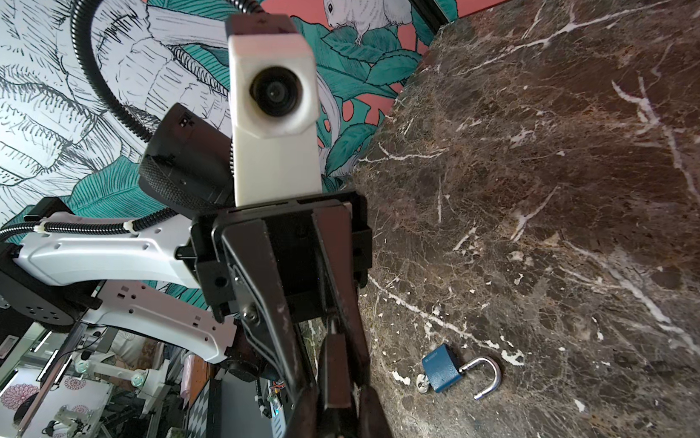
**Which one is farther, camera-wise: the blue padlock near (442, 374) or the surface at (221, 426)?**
surface at (221, 426)

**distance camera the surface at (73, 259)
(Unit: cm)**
27.2

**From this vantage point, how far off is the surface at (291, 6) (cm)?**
64.3

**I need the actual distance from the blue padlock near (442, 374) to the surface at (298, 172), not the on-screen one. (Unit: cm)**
26.8

